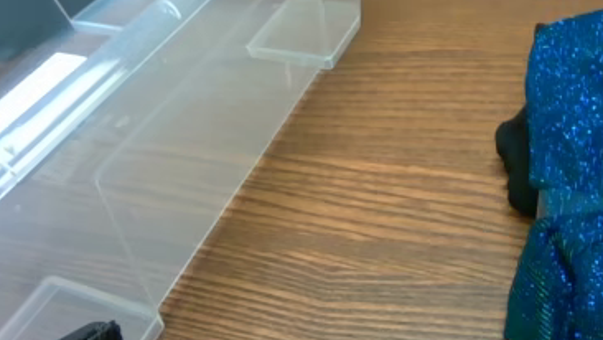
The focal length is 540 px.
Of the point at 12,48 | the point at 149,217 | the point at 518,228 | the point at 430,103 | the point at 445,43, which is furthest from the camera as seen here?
the point at 12,48

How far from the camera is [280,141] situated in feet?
1.105

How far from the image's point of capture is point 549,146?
0.214m

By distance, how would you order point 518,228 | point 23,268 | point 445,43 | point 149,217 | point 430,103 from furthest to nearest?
1. point 445,43
2. point 430,103
3. point 518,228
4. point 149,217
5. point 23,268

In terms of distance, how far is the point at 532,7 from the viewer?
0.397m

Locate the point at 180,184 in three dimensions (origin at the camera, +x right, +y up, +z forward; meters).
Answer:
(-0.051, -0.006, 0.241)

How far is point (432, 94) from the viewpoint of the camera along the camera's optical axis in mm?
344

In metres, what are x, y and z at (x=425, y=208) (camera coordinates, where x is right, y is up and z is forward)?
(0.067, -0.021, 0.282)

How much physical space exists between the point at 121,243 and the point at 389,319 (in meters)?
0.119

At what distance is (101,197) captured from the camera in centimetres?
18.8

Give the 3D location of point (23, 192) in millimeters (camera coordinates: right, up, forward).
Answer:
(-73, -6, 153)

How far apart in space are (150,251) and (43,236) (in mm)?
71

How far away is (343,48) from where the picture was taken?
0.391 metres

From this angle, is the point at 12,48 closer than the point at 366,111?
No

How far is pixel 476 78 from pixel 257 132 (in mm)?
154

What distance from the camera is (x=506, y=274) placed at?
246mm

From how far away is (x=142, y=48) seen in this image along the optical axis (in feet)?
0.581

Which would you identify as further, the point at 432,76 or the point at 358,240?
the point at 432,76

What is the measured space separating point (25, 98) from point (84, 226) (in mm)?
258

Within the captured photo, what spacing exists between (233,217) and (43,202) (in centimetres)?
14.5

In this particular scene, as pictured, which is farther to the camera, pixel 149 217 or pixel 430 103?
pixel 430 103

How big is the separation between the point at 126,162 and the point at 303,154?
5.68 inches

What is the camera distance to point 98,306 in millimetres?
208
